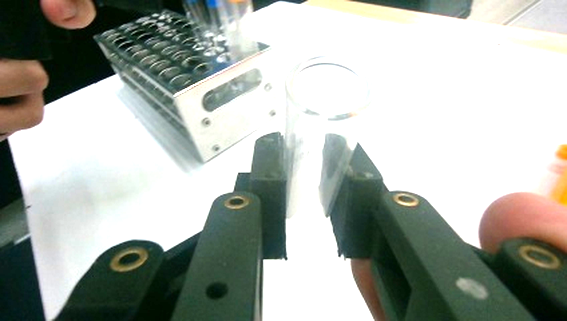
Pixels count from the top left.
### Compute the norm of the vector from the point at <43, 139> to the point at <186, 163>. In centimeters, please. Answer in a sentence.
That's roughly 21.0 cm.

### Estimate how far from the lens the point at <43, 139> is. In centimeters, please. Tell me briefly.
Estimated at 34.8 cm.

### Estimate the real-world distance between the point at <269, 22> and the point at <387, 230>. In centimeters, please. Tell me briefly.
About 50.5 cm.

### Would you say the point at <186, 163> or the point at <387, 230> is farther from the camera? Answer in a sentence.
The point at <186, 163> is further away.

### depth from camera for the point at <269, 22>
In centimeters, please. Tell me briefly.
Maybe 50.2 cm.

